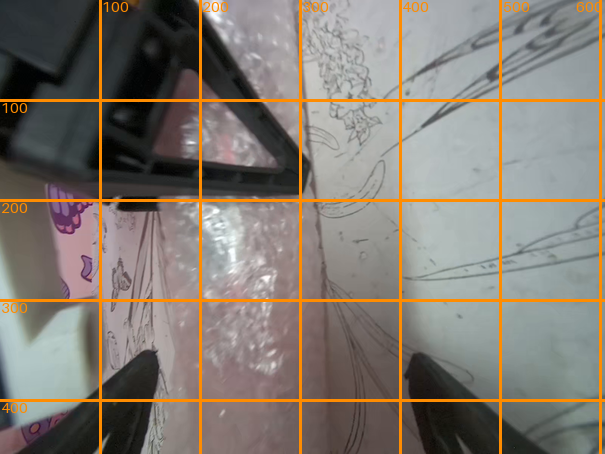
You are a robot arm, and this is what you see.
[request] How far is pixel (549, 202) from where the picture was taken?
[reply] approx. 8.9cm
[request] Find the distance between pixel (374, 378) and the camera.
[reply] approx. 12.2cm
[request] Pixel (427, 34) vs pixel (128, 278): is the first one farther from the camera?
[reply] no
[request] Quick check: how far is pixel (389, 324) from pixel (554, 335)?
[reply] approx. 5.2cm
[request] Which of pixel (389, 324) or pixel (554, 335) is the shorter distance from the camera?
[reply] pixel (554, 335)
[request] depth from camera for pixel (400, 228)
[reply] approx. 11.7cm
